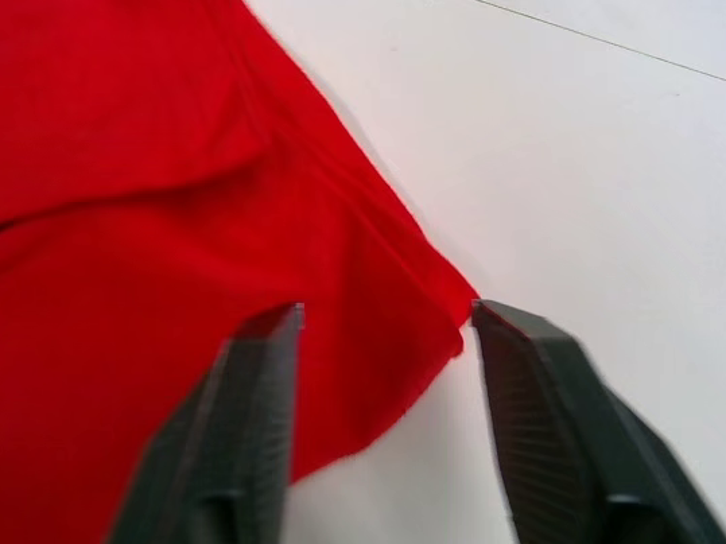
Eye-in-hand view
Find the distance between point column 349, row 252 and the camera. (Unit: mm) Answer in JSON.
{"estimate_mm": 121}
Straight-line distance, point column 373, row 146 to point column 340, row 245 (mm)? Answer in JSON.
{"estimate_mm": 38}
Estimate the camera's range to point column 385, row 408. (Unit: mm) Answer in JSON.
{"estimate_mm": 104}
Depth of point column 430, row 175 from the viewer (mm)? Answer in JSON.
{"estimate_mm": 144}
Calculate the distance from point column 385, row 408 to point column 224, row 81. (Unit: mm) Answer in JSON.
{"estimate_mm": 93}
